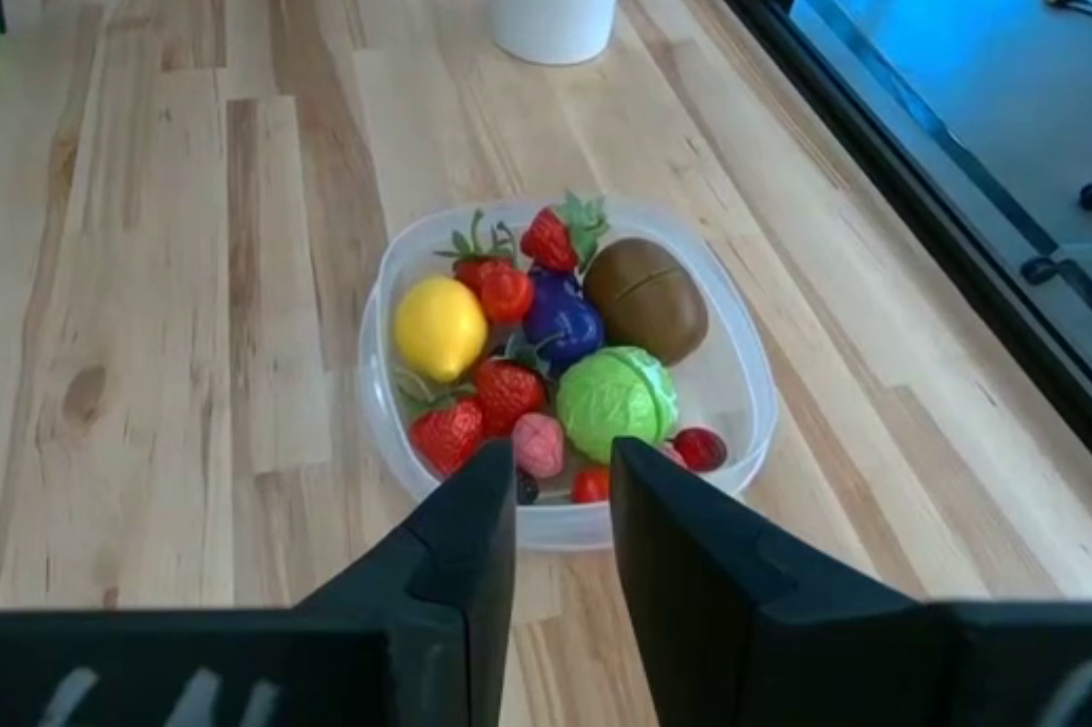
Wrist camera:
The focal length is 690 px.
Suppose a detector swapped the horizontal pixel positions of the yellow lemon and the produce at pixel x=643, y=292, with x growing rightward. Would the x-value it gives the produce be too small or too large?
Answer:
Too small
Would pulling the yellow lemon toward the green fruit at pixel x=617, y=396 mean dragging it to the right in the image?
Answer:
Yes
